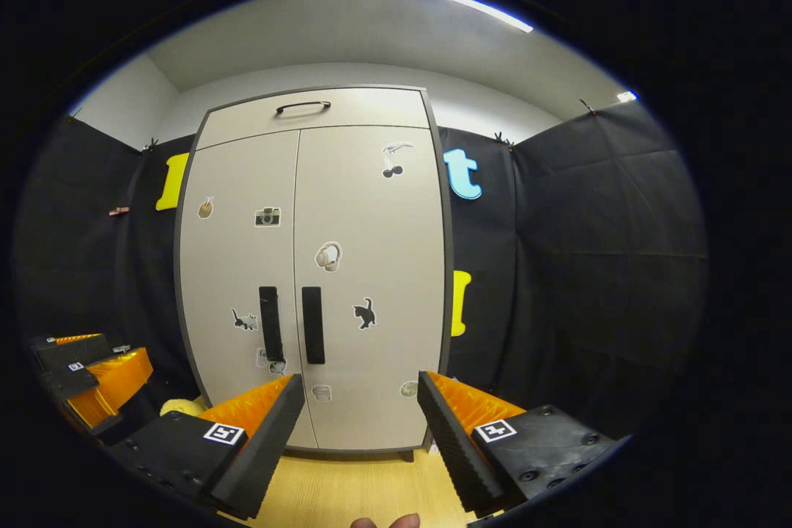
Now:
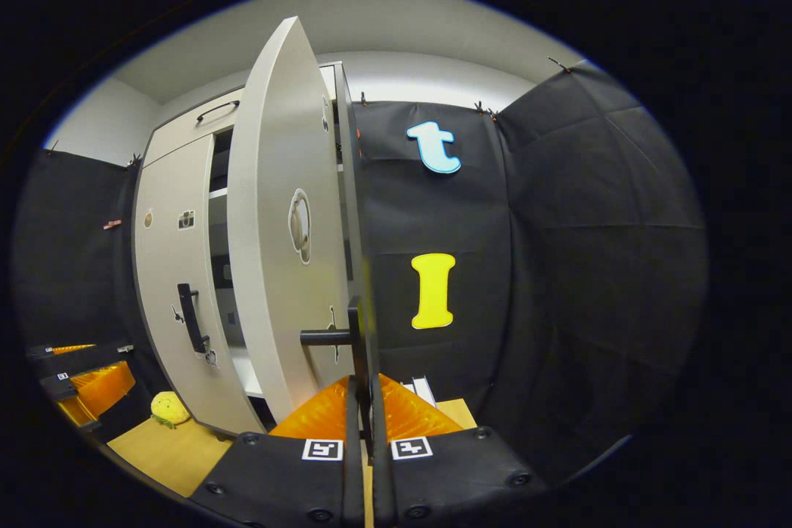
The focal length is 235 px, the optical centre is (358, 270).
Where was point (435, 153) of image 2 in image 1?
[462, 179]
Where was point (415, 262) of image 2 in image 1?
hidden
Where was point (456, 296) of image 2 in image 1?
[469, 309]
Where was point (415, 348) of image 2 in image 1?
hidden
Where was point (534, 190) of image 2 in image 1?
[540, 220]
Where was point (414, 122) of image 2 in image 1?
[444, 151]
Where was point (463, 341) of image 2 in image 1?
[471, 350]
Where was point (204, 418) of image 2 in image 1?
hidden
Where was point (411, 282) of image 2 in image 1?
hidden
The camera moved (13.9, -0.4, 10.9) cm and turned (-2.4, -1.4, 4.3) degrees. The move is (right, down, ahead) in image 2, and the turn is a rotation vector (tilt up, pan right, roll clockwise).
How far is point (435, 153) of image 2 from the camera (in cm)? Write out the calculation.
In image 1: (462, 179)
Lens distortion: too large to triangulate
Estimated depth ≈ 75.3 cm
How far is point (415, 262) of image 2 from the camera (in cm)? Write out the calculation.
In image 1: hidden, so can't triangulate
Estimated depth ≈ 78.6 cm
